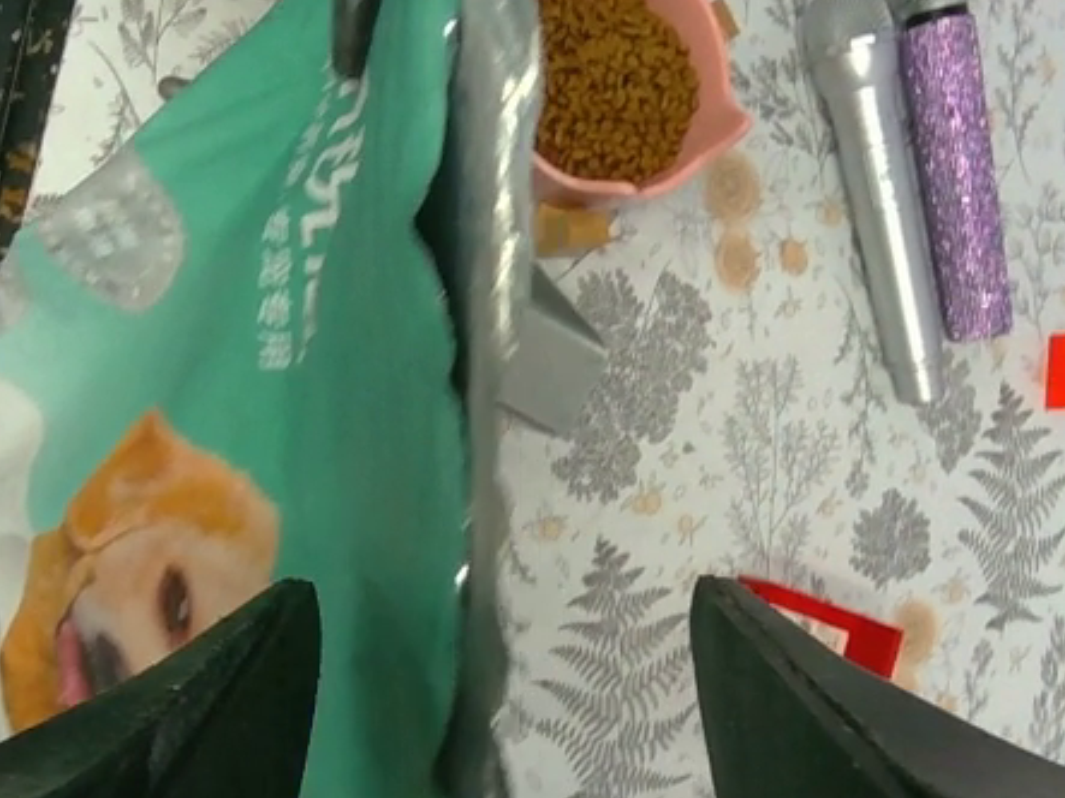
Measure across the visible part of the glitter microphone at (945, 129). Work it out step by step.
Real size: about 4.2 cm
Endpoints: (914, 135), (990, 121)
Apparent size = sqrt((990 - 914)^2 + (135 - 121)^2) = 77 px
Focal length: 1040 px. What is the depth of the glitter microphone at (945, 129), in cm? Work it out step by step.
Distance from the camera = focal length * real size / apparent size = 1040 * 4.2 / 77 = 56.7 cm
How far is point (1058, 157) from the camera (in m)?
0.668
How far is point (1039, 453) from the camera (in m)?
0.668
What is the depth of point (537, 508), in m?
0.530
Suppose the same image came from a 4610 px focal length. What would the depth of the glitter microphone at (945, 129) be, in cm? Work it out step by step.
Distance from the camera = focal length * real size / apparent size = 4610 * 4.2 / 77 = 251.5 cm
